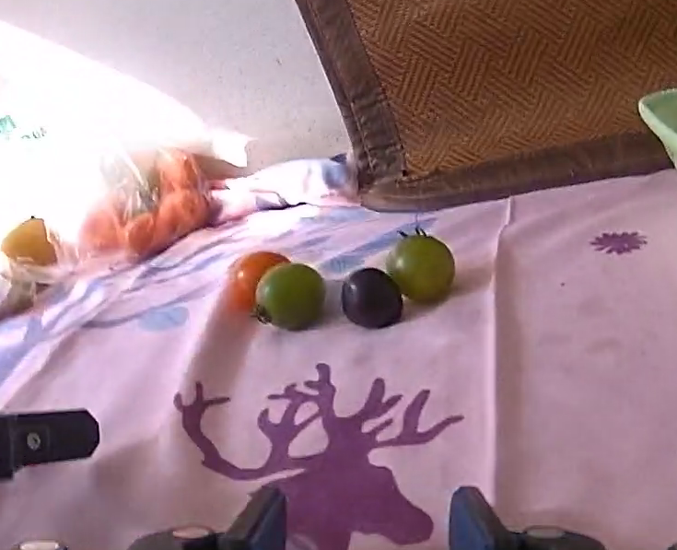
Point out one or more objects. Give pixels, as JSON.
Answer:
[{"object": "stem", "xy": [420, 234]}]

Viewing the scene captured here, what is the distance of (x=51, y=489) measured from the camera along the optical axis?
0.237 meters

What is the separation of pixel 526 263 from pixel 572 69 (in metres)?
0.224

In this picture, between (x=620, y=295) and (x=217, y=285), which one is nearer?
(x=620, y=295)

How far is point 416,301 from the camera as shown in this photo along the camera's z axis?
0.286 m

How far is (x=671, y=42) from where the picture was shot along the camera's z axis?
0.416 m

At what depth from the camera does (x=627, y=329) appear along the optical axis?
0.225 meters

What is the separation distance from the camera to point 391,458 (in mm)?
201

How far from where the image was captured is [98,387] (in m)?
0.308

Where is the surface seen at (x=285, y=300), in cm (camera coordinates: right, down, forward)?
(-2.3, 1.1, 29.6)

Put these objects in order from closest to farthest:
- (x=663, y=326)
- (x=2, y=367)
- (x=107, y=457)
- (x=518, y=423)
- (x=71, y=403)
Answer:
(x=518, y=423) < (x=663, y=326) < (x=107, y=457) < (x=71, y=403) < (x=2, y=367)

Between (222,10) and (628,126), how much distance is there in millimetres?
314

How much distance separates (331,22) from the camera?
48.4 centimetres

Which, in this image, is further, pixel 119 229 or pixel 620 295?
pixel 119 229

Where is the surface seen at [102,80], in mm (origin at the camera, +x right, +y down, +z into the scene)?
(-205, -172, 559)

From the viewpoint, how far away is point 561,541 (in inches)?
3.49

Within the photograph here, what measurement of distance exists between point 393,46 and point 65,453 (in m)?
0.366

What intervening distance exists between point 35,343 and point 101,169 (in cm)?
16.6
